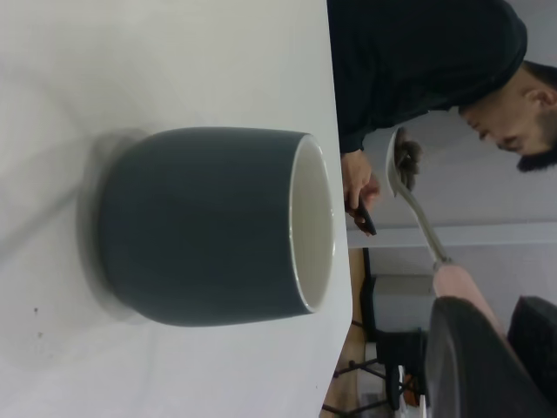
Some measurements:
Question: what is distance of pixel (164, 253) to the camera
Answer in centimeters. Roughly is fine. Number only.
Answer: 21

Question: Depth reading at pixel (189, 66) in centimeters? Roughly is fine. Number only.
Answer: 32

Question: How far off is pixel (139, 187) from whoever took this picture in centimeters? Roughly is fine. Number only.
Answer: 22

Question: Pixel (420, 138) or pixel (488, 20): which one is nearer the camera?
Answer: pixel (488, 20)

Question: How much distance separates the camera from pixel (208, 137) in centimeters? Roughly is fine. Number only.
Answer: 22

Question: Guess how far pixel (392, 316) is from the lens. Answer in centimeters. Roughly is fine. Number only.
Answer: 478

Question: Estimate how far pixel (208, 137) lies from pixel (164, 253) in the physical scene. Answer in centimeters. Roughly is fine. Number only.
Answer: 5

